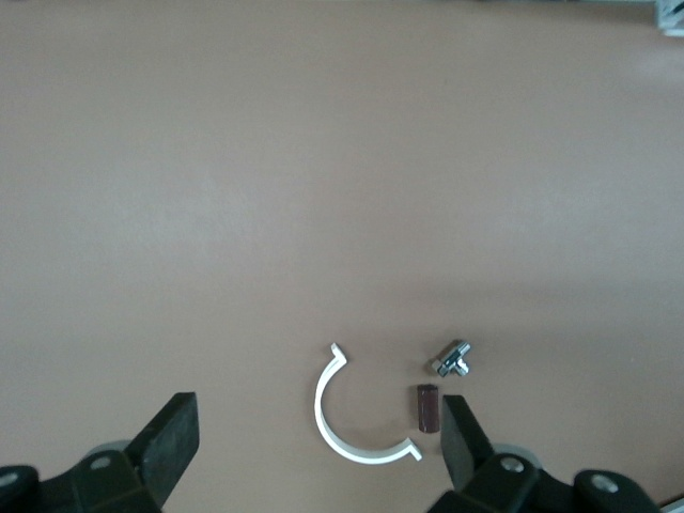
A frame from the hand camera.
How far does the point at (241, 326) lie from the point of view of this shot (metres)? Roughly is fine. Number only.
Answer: 0.59
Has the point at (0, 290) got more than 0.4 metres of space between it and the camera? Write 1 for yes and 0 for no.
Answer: 1
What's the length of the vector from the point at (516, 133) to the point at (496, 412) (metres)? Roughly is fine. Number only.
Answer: 0.40
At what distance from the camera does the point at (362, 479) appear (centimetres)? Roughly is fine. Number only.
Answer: 60
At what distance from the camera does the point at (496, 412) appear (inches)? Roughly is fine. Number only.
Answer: 24
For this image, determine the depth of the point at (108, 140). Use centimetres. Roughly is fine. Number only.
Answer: 57
